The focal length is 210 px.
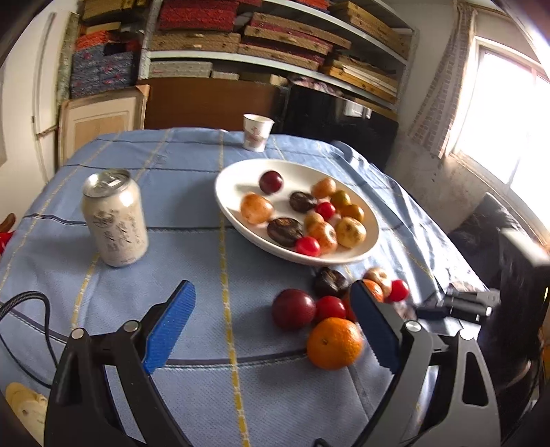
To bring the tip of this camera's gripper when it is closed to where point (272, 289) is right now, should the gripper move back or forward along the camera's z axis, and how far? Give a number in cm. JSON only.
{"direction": "forward", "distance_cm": 8.5}

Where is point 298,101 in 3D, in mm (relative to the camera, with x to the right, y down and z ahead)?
(161, -761, 1125)

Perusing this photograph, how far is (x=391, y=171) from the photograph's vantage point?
156.1 centimetres

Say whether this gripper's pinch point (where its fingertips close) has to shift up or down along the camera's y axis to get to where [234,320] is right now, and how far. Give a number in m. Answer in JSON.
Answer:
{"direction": "down", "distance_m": 0.051}

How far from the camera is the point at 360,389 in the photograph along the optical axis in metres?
0.14

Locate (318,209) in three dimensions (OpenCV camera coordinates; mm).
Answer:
(69, -26, 308)

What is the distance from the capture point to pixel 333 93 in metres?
1.30

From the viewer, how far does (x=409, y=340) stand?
61mm

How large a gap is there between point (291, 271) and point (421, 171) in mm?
1619

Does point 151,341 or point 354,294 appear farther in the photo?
point 354,294

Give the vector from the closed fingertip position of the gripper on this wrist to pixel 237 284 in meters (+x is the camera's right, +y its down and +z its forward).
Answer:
(-0.036, 0.025, 0.080)

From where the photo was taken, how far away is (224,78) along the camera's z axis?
39.82 inches

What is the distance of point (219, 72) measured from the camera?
101.4 cm

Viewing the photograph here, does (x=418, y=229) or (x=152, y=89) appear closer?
(x=418, y=229)

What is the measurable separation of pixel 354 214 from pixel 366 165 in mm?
403

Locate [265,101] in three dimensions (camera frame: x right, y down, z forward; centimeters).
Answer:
(-4.1, -78.0, 115.2)

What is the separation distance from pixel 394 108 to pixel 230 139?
5.303ft

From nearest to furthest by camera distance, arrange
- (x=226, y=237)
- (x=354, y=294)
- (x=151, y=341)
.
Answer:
(x=151, y=341) → (x=354, y=294) → (x=226, y=237)

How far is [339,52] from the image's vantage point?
119.5 centimetres

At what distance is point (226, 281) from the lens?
0.690 feet

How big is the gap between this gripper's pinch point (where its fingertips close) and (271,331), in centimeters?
7.8

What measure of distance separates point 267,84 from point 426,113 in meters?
1.19

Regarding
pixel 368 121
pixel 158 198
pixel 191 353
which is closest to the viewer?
pixel 191 353

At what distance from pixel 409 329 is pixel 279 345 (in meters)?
0.13

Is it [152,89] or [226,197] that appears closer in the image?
[226,197]

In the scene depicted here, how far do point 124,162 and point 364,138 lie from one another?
151.2 cm

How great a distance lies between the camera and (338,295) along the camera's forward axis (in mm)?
206
